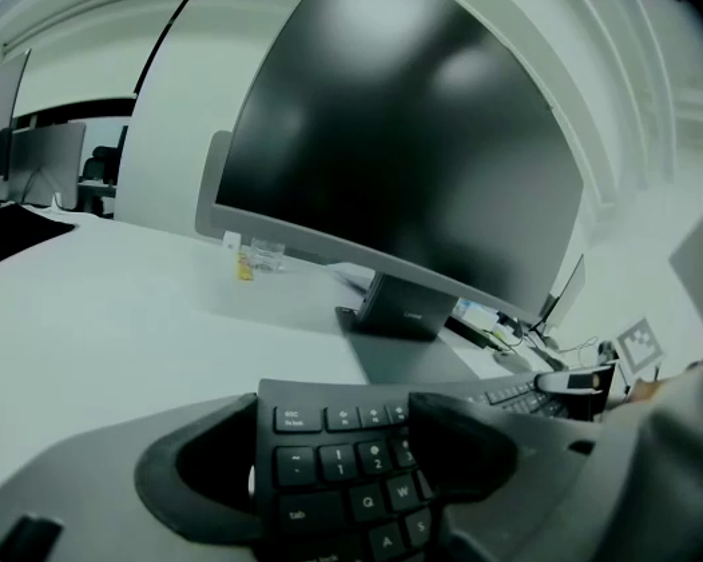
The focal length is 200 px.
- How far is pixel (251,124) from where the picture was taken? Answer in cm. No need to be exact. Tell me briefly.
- Pixel (251,124) appears at a camera distance of 11 centimetres.
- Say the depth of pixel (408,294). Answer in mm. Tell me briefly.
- The camera sees pixel (408,294) at a depth of 290 millimetres.
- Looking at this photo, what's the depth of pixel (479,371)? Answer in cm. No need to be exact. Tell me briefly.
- The estimated depth of pixel (479,371) from the camera is 32 centimetres.
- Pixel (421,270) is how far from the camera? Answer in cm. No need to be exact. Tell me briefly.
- The depth of pixel (421,270) is 19 centimetres.
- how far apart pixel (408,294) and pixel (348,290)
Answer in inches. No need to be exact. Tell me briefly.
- The distance separating pixel (408,294) and pixel (348,290) is roughly 7 inches.
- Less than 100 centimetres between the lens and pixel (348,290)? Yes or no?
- Yes
